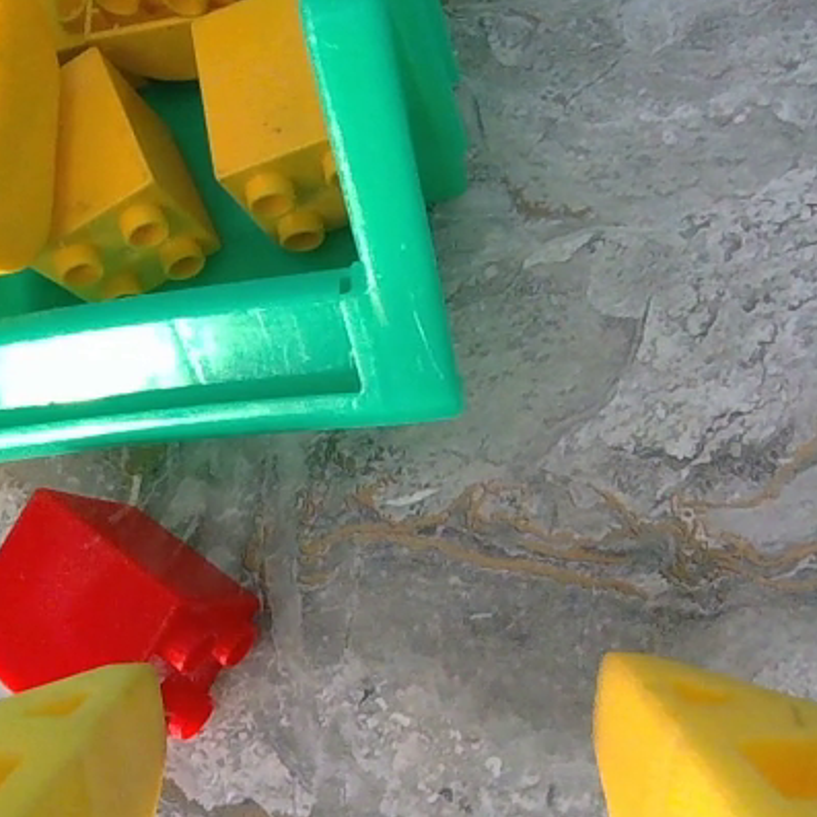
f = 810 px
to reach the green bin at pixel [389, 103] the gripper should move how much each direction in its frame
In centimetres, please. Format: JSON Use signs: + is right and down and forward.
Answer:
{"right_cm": 0.2, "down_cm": -6.2, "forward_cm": 4.0}
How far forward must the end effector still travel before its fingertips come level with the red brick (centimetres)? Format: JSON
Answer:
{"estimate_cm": 4.3}
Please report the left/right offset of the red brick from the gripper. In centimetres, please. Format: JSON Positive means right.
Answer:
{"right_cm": -4.8}
